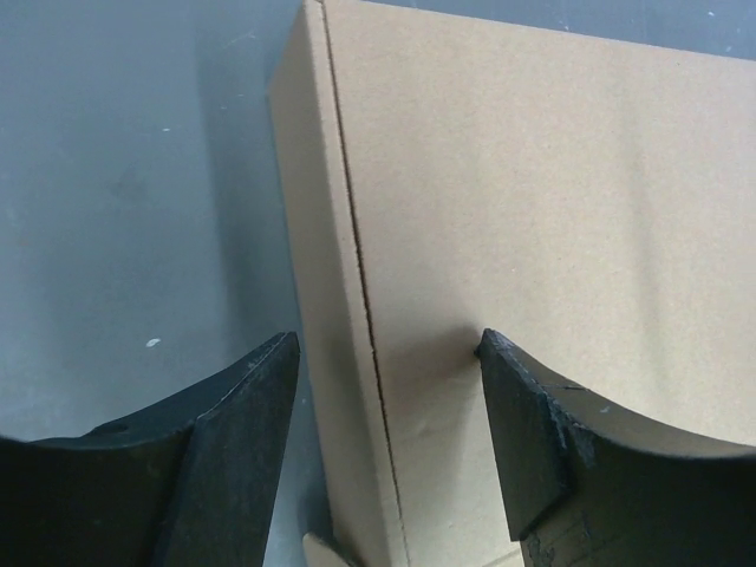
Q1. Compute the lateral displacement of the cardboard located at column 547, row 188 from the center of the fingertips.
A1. For the cardboard located at column 547, row 188: 0.057 meters to the right.

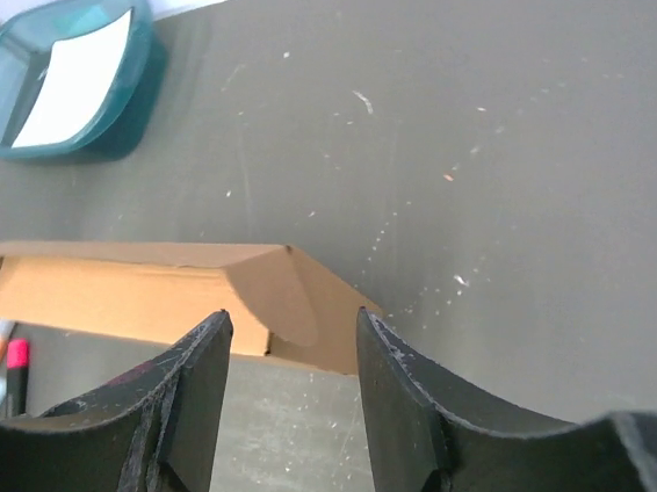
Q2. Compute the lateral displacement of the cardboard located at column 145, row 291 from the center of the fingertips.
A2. For the cardboard located at column 145, row 291: 0.094 meters to the left.

